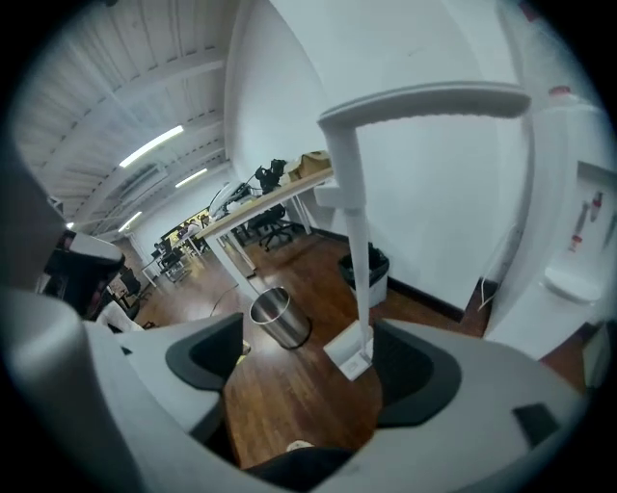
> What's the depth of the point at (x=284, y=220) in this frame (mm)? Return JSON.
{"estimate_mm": 2765}
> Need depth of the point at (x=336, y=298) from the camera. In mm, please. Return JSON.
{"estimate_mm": 922}
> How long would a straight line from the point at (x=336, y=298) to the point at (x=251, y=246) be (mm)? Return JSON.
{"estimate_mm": 2077}
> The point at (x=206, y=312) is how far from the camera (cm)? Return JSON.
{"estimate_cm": 133.3}
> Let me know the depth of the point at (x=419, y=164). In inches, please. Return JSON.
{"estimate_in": 14.3}
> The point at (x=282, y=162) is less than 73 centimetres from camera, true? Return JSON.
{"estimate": false}
